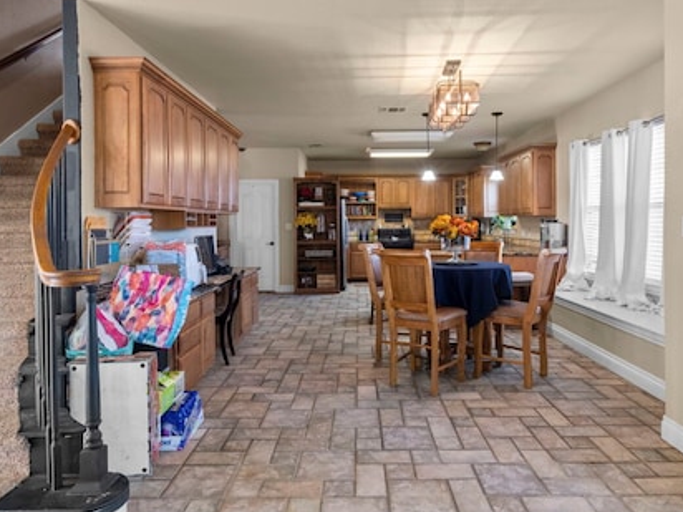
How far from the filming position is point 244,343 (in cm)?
502

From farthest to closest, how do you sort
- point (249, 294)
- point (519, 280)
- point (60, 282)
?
point (249, 294) > point (519, 280) > point (60, 282)

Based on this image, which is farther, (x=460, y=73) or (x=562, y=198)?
(x=562, y=198)

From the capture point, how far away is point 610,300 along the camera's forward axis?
14.6 ft

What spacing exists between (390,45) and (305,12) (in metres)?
0.79

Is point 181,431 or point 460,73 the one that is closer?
point 181,431

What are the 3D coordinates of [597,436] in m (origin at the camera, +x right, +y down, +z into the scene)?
(1.48, 1.03, 2.79)

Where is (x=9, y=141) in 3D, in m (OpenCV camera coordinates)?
(-2.91, -1.01, 4.26)

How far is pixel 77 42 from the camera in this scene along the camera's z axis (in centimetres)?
293

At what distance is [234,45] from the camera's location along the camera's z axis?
361 centimetres

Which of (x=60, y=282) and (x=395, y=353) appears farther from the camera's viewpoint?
(x=395, y=353)

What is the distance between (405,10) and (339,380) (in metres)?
2.73

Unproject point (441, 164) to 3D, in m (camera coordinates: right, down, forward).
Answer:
(2.11, -1.92, 9.87)

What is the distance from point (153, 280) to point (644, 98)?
413cm

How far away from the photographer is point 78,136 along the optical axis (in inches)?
114

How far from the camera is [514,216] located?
275 inches

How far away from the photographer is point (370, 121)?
20.3 ft

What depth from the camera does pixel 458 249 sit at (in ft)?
15.5

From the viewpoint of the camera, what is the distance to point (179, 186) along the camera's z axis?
3.84m

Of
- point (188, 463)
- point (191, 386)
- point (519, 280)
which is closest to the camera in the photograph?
point (188, 463)

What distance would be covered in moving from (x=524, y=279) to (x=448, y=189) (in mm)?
5616

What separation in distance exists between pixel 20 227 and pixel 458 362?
3379 mm

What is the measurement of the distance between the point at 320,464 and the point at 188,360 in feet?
4.55
